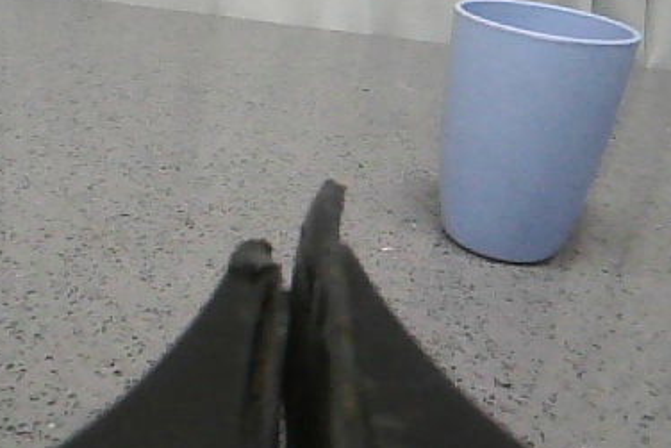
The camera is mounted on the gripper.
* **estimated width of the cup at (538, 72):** 68 mm
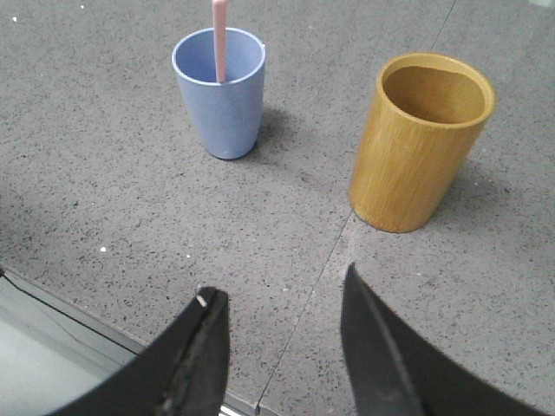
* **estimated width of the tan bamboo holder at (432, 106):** 77 mm
